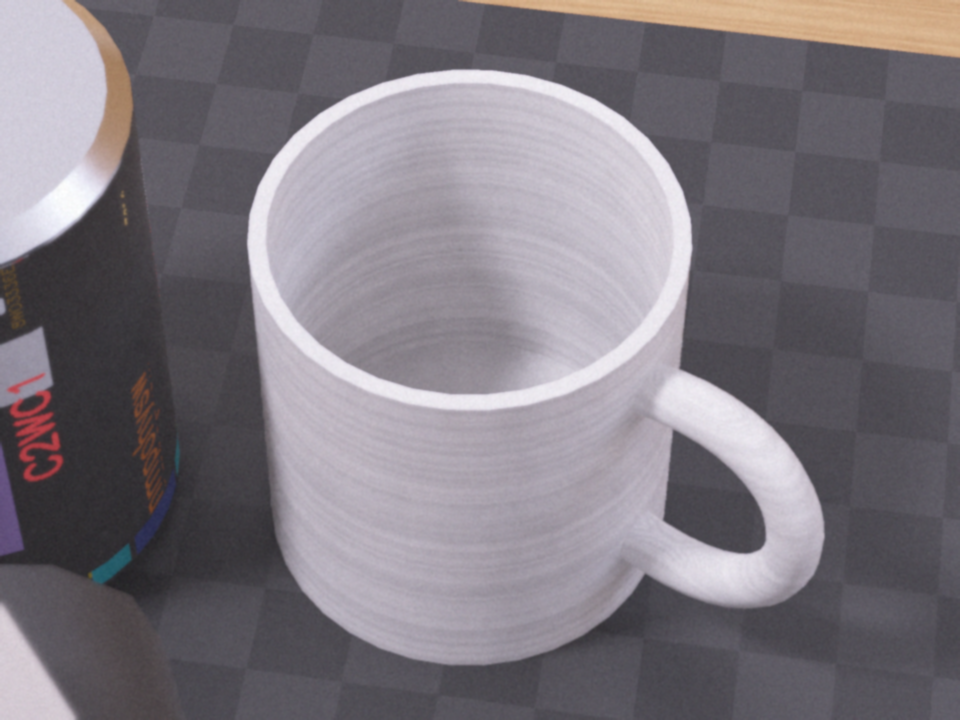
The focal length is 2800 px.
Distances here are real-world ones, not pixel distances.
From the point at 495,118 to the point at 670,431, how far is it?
0.066 metres

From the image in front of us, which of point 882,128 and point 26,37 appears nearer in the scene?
point 26,37

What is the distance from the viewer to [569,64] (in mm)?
625

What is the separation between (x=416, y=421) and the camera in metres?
0.470

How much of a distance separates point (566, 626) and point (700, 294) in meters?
0.091

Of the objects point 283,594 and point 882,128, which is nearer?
point 283,594

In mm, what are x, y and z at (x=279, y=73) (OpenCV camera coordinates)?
(-45, -64, 623)

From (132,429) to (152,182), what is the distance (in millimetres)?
104

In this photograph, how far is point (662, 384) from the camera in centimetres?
48.2

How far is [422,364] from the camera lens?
0.568 m

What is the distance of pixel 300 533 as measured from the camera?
52.3 cm

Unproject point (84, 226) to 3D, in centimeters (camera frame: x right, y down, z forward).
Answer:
(-6.5, -2.2, 46.1)

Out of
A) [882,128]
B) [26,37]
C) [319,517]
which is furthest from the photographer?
[882,128]

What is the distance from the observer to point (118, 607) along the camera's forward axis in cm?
30.5

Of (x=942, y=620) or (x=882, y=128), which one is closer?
(x=942, y=620)

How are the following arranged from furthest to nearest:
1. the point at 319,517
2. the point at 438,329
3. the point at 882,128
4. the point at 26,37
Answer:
the point at 882,128 > the point at 438,329 > the point at 319,517 > the point at 26,37

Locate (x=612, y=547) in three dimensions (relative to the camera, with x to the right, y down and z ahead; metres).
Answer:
(0.024, 0.035, 0.517)

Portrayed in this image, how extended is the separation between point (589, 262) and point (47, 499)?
11.3 cm

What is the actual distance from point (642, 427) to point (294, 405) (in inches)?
2.42

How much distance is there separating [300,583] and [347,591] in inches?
0.75

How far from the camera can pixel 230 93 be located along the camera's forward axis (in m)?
0.619

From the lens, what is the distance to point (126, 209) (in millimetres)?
475

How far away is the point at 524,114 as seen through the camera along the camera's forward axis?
0.516 m
